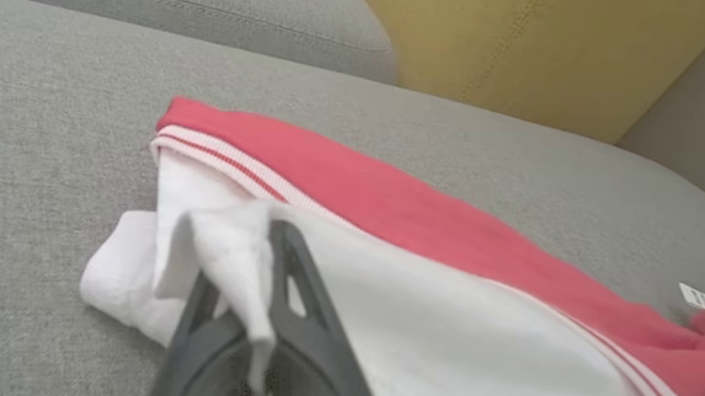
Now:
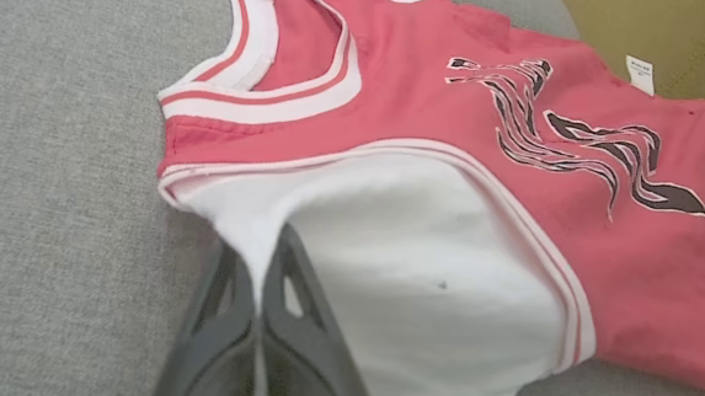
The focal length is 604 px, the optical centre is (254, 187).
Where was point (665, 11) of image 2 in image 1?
[465, 7]
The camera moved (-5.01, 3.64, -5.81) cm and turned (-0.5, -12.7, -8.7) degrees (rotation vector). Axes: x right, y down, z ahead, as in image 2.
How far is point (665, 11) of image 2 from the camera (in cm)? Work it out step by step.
Same point in image 1: (465, 7)
Lens distortion: too large to triangulate
Depth by eye ≈ 63.3 cm
